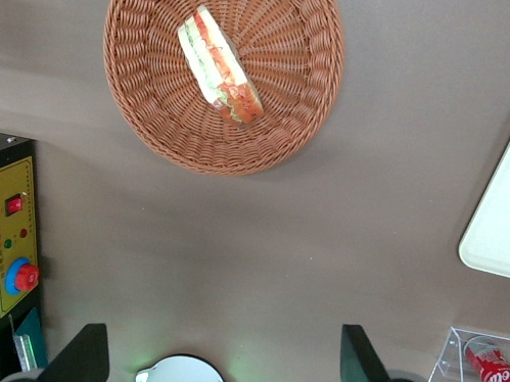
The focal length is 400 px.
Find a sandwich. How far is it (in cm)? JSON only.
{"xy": [228, 90], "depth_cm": 42.0}
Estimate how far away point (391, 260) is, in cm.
61.7
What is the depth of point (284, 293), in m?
0.656
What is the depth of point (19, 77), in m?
0.566
